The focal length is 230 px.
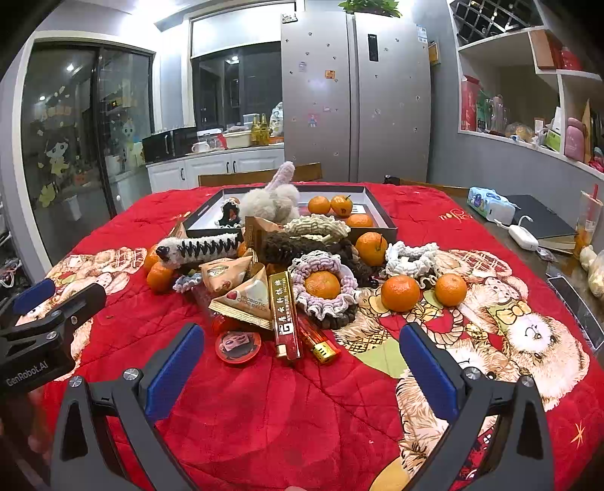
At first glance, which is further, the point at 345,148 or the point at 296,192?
the point at 345,148

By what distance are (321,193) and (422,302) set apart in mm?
319

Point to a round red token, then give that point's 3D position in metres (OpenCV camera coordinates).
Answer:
(237, 346), at (-0.051, 0.071, 0.171)

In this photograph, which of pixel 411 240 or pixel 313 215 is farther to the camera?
pixel 411 240

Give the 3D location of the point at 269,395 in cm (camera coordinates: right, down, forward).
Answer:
(-2.2, 9.8, 14.2)

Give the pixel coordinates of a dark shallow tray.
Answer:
(377, 217)

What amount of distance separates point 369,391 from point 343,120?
1336 mm

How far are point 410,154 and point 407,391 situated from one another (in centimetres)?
141.1

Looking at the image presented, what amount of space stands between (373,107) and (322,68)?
36.6 centimetres

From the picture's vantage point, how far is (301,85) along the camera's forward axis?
1.042m

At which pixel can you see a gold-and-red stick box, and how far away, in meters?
[285, 321], 0.174 meters

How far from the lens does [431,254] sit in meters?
0.230

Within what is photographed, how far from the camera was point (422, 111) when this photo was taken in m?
1.052

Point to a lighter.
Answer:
(319, 342)

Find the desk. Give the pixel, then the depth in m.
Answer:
(302, 415), 0.129 m

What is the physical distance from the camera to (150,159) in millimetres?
1645

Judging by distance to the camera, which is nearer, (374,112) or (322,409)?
(322,409)

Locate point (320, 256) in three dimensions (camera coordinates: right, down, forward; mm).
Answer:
(18, 0, 220)

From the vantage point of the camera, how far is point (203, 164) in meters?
1.690

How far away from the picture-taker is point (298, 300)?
19.3cm

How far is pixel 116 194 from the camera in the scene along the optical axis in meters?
1.486

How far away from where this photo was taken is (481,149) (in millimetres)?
745
